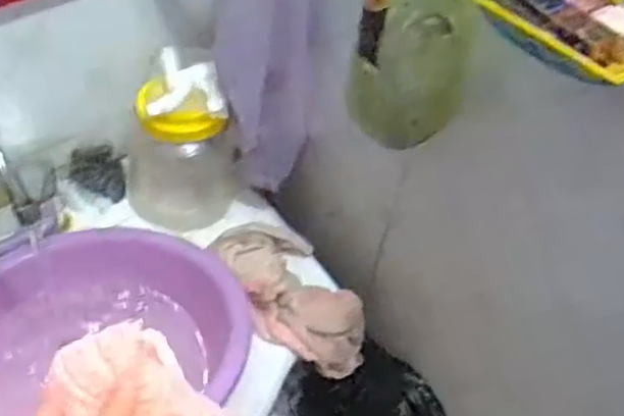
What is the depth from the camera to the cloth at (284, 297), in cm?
86.1
